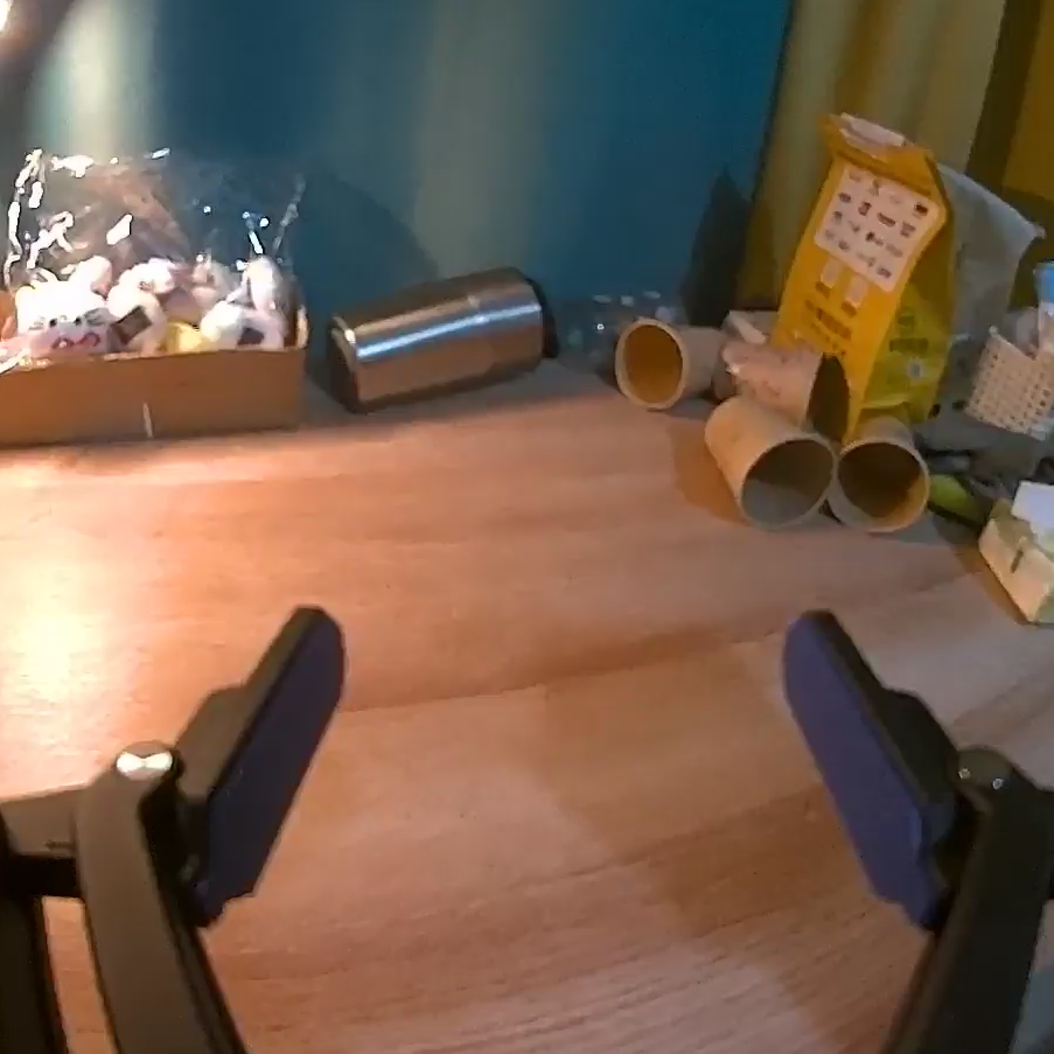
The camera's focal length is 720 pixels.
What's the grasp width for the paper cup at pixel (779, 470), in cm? 9.6 cm
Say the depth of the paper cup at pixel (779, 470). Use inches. 19.4 in
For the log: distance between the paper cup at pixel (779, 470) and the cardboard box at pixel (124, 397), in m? 0.448 m
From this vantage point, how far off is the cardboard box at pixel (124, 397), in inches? 15.8 in
